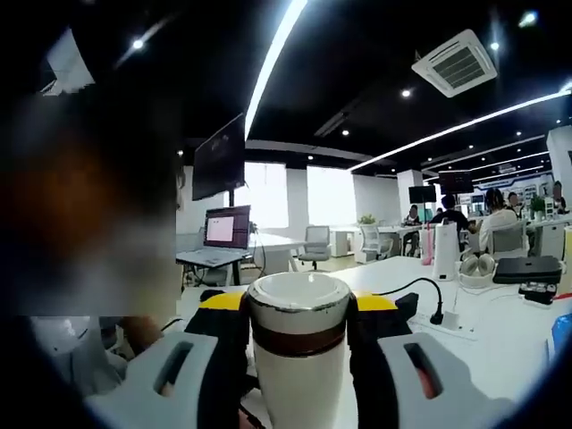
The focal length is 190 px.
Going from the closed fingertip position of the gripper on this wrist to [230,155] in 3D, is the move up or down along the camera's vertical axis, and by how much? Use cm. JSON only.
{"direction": "up", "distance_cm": 30.2}

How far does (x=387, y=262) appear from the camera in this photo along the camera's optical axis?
96.0 cm

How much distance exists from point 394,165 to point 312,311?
5.92 meters

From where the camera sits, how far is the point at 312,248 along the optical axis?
3.07 m

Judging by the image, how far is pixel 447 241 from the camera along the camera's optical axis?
1.740 ft

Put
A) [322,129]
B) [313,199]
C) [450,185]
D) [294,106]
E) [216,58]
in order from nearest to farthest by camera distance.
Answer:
1. [216,58]
2. [450,185]
3. [294,106]
4. [322,129]
5. [313,199]

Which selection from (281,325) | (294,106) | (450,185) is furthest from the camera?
(294,106)

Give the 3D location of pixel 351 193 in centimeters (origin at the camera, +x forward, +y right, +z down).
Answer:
(536.0, 165.4, -46.0)

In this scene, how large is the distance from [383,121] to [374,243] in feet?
7.70

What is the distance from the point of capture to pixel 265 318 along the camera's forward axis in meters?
0.08

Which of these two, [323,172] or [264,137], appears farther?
[323,172]

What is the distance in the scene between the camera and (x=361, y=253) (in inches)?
137.58

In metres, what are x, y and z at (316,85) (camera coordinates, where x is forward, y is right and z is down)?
(2.344, 0.319, -1.828)

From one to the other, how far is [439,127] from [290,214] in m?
4.09

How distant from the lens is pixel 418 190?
10.283 ft

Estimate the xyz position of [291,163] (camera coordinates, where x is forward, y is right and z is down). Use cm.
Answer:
(501.0, -9.1, -124.6)

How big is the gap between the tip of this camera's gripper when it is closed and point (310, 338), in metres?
0.05

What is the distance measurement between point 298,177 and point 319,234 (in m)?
2.24

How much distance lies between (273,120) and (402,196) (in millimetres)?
4032

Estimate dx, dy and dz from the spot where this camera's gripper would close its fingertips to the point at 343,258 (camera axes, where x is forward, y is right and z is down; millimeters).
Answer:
(3945, 1082, 1065)

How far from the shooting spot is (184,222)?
3.83 metres

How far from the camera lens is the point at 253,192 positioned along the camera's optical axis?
4488mm

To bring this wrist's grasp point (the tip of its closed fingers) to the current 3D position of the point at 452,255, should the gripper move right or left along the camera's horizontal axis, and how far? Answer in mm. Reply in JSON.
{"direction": "right", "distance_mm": 584}

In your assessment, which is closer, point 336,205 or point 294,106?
point 294,106

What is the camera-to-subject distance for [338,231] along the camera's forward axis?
4399 mm

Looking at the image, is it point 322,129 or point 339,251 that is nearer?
point 322,129

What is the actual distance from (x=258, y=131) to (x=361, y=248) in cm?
311.6
